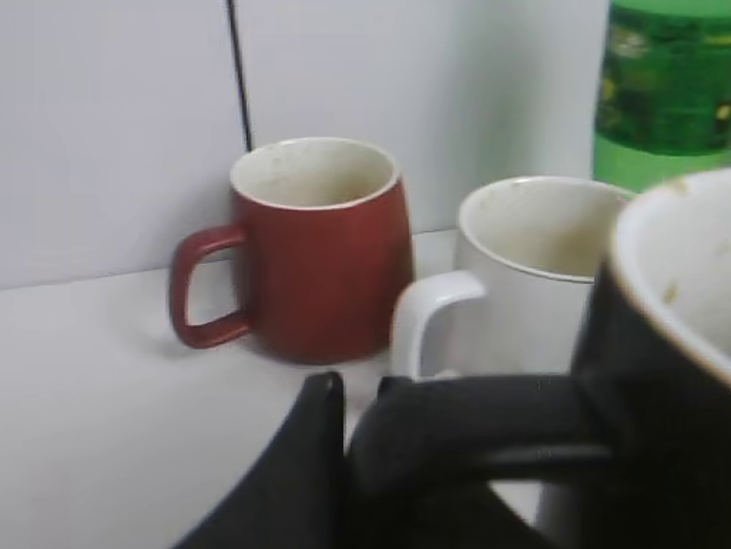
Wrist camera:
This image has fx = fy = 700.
- the cup at (x=707, y=392) z distance from camera: 6.8 centimetres
- the spot at (x=261, y=285) camera range: 31.1 centimetres
- camera-nearest of the spot at (x=61, y=121) and the spot at (x=708, y=23): the spot at (x=708, y=23)
